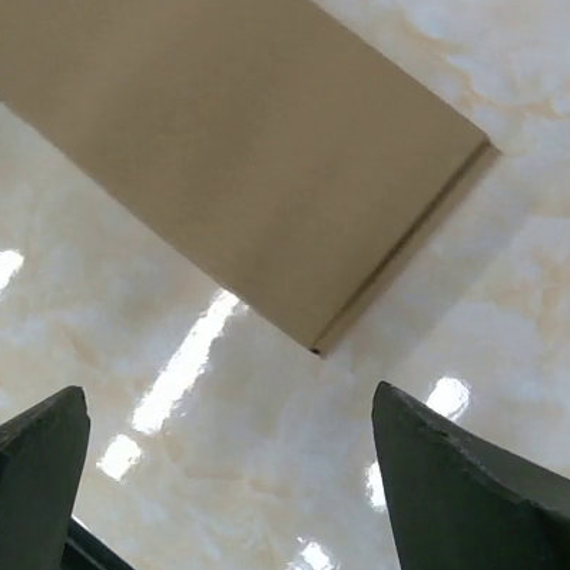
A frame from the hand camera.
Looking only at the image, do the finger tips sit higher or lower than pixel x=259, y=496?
higher

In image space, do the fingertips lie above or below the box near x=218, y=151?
below

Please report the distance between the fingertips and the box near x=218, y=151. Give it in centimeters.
8.9 cm

